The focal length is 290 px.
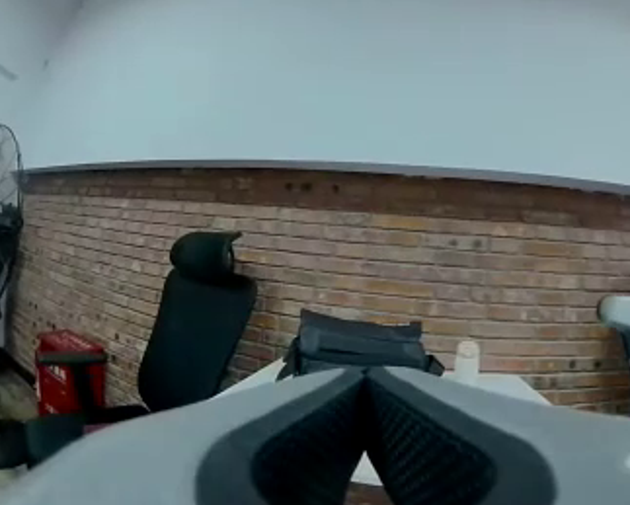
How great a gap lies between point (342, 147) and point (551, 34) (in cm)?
92.7

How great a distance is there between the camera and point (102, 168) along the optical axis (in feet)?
4.532

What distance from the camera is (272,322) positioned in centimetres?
108.7

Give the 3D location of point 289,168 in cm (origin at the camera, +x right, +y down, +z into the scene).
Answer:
(-10.4, -32.7, 113.3)

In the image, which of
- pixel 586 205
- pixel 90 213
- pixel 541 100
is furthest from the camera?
pixel 90 213

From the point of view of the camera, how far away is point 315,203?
3.573ft

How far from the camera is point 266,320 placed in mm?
1095

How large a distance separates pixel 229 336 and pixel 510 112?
3.704 ft

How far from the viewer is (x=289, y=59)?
3.342 ft

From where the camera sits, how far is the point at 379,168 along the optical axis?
93.8 centimetres

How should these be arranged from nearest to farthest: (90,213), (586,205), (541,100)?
(541,100) < (586,205) < (90,213)

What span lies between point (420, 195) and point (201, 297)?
827 mm

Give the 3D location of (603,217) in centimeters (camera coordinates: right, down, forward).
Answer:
(104.8, -11.3, 76.6)

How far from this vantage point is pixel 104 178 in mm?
1454

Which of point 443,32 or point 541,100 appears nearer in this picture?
point 541,100

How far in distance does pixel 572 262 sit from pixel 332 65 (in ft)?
3.717

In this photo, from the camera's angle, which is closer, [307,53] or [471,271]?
[471,271]

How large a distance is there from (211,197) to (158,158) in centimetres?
27.8

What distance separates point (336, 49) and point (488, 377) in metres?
1.288

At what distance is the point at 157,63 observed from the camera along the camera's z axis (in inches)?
49.22

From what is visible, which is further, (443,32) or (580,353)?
(443,32)

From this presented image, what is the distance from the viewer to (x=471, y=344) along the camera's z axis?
0.735 metres

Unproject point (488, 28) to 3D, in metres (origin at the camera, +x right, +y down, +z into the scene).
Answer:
(0.614, -0.832, 0.787)
